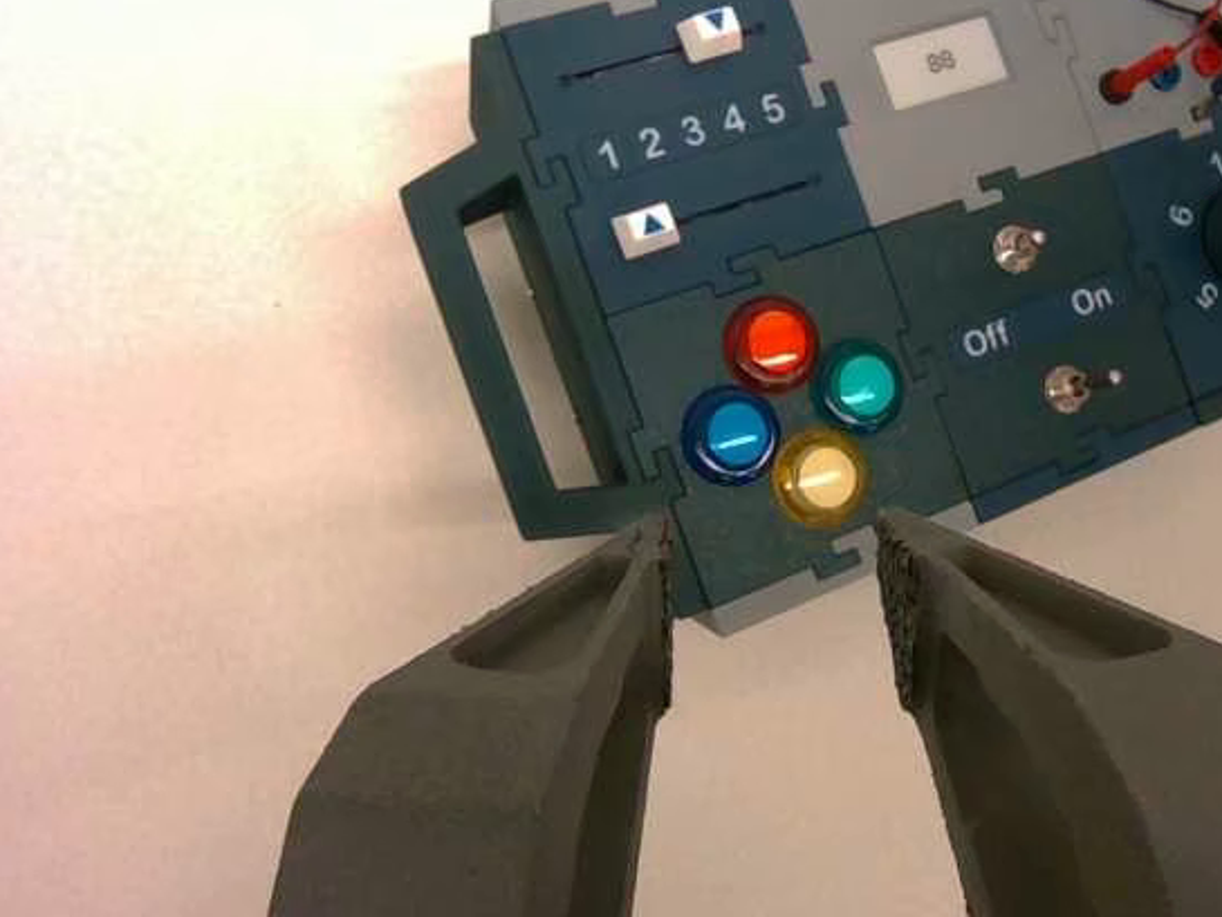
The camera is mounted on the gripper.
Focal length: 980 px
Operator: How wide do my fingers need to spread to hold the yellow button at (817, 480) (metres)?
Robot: 0.032m
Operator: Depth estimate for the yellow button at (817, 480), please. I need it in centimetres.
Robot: 31.8cm
